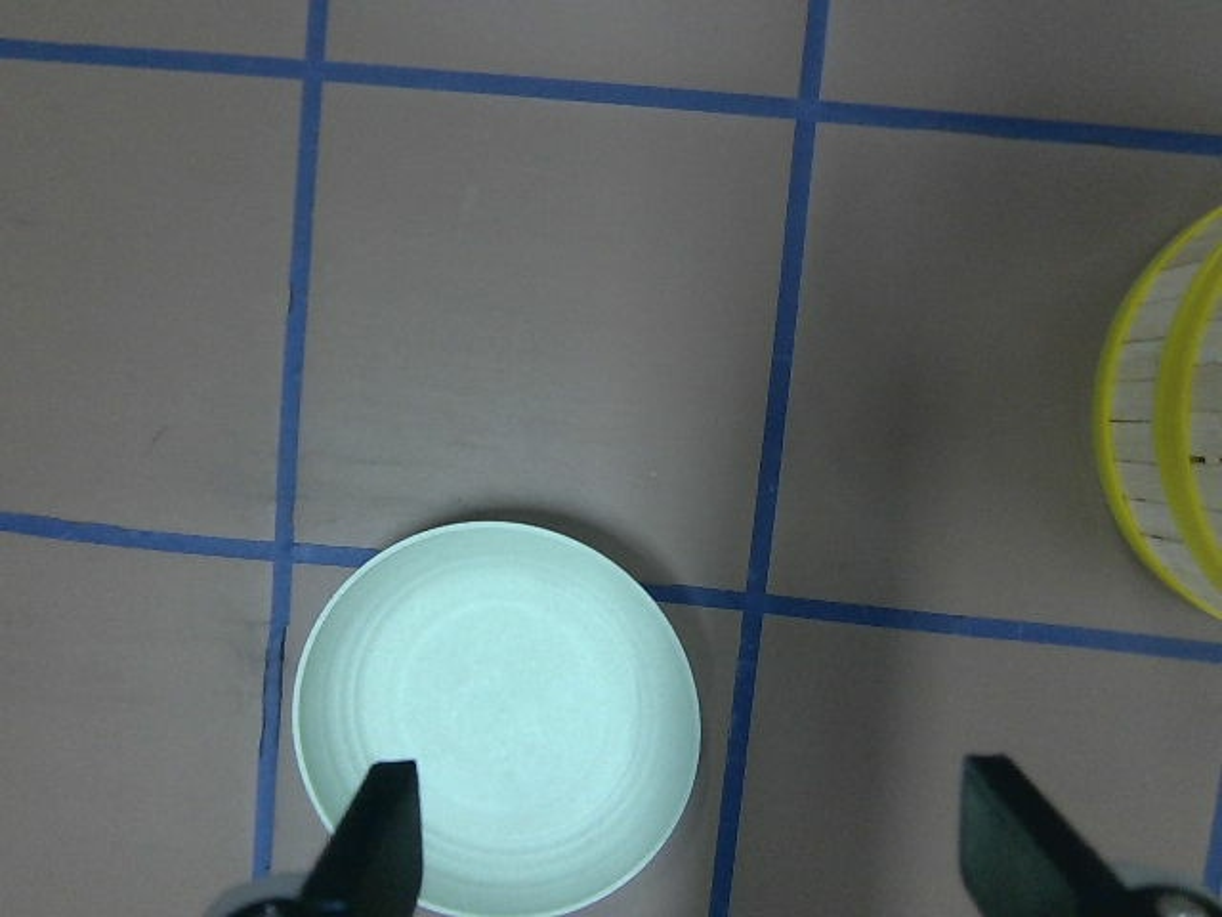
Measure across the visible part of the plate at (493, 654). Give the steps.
Actual span ≈ 20.0 cm
Edges: (340, 588), (658, 848)
Apparent span = √((658 - 340)² + (848 - 588)²) = 411 px
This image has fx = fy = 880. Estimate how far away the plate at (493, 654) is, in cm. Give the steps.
Distance = focal length × actual span / apparent span = 880 × 20.0 / 411 = 42.8 cm
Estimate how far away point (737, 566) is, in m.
0.45
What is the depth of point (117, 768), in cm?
47.4
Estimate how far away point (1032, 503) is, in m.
0.43
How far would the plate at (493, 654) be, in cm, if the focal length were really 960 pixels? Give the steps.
Distance = focal length × actual span / apparent span = 960 × 20.0 / 411 = 46.7 cm
